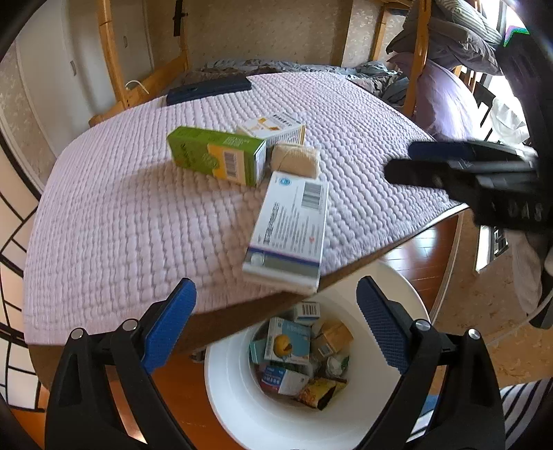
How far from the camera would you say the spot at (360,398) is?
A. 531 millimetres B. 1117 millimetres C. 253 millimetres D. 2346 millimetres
C
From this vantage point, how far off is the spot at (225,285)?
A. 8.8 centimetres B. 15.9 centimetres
B
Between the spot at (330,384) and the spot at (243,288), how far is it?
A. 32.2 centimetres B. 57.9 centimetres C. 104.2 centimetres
A
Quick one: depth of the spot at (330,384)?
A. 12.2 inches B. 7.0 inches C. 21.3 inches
A
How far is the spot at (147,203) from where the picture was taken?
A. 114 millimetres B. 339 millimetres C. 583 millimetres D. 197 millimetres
D
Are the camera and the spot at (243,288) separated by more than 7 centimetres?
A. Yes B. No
A
